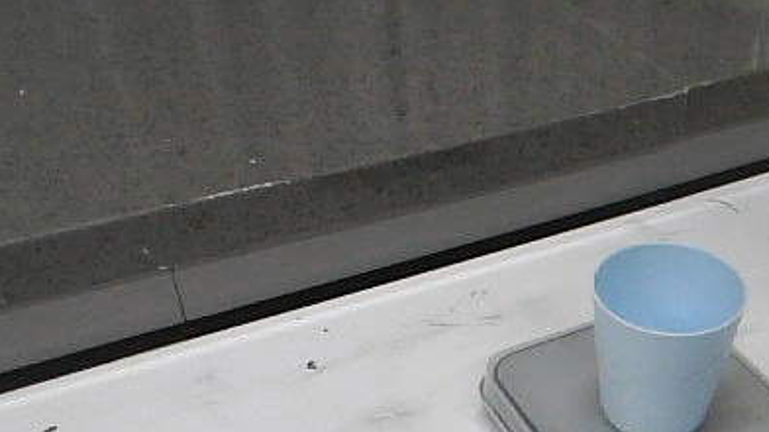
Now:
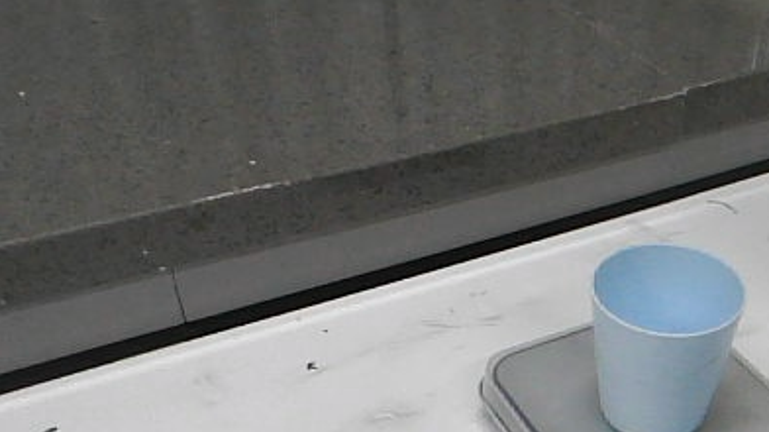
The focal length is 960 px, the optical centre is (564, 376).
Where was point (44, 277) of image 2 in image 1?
[43, 276]
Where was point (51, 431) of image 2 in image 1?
[51, 430]
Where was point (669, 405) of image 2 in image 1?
[670, 404]
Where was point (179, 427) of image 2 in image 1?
[179, 426]
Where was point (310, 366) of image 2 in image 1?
[311, 365]
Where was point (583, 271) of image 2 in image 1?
[584, 271]
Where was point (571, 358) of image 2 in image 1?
[572, 357]
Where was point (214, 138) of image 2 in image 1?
[214, 137]
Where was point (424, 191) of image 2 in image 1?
[425, 190]
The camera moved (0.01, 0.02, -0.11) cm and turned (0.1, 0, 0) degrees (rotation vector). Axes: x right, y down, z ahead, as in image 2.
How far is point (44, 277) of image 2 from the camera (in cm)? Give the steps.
Same point in image 1: (43, 276)
Lens distortion: small
Corrected for the turn = (43, 276) rotated by (-0.1, 0, 0) degrees = (43, 278)
Parallax in x = 43 - 44 = -1 px, too small to triangulate
Depth ≈ 54.4 cm
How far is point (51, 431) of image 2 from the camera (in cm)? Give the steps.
Same point in image 1: (51, 430)
Lens distortion: small
Corrected for the turn = (51, 430) rotated by (-0.1, 0, 0) degrees = (51, 432)
Parallax in y = 432 - 431 = 1 px, too small to triangulate
Depth ≈ 55.0 cm
